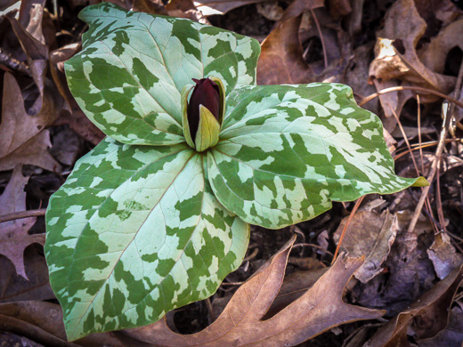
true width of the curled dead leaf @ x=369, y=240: 1.2 in
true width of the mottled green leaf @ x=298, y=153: 2.3 in
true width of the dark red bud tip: 0.5 in
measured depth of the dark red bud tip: 8.7 in
